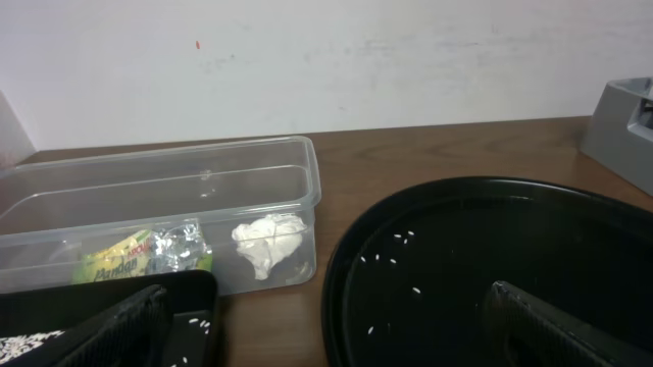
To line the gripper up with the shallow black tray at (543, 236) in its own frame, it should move 223 millimeters right and 127 millimeters down.
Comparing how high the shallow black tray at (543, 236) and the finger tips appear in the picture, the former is higher.
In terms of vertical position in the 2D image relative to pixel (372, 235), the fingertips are further down.
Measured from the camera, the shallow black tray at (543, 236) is 342 millimeters away.
